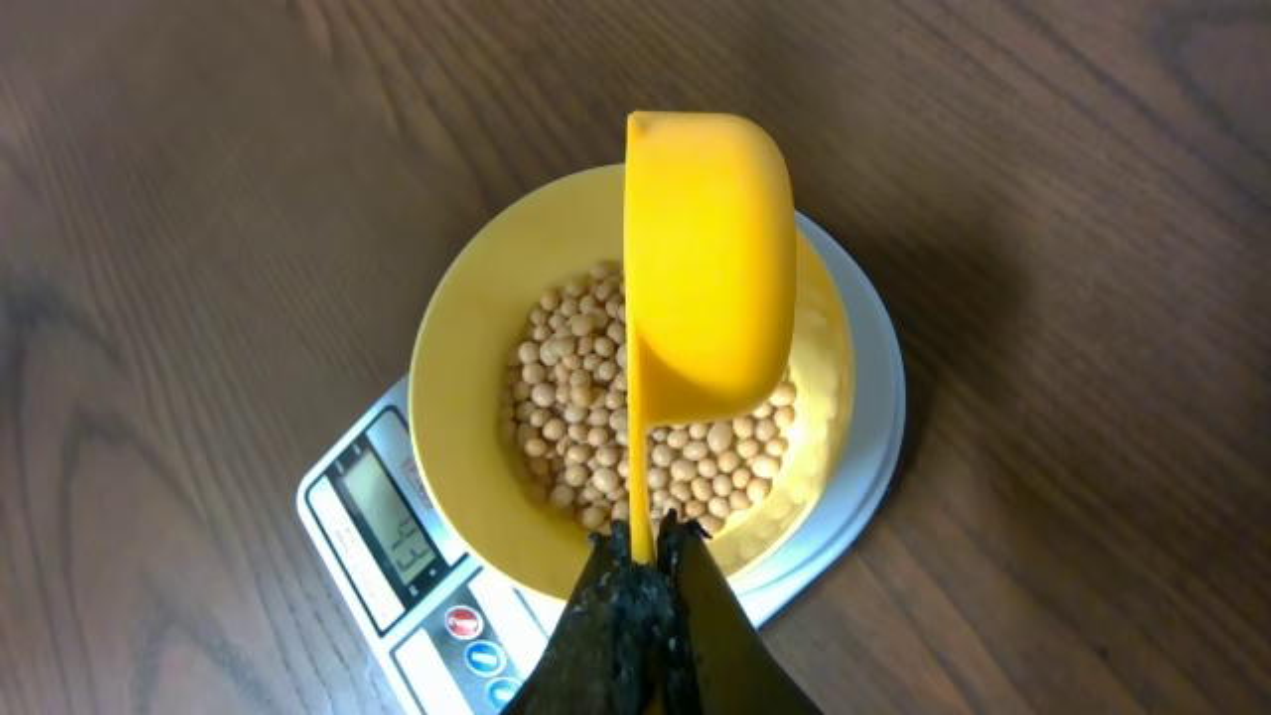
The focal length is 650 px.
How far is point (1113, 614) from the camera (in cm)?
19.4
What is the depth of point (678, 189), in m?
0.102
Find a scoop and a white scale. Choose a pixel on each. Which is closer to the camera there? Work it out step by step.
Scoop: pixel (707, 205), depth ≈ 10.1 cm
White scale: pixel (457, 628), depth ≈ 22.3 cm
Depths: 10.1 < 22.3
Answer: scoop
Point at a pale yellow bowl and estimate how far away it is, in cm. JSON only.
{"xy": [553, 235], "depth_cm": 19.8}
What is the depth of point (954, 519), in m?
0.212
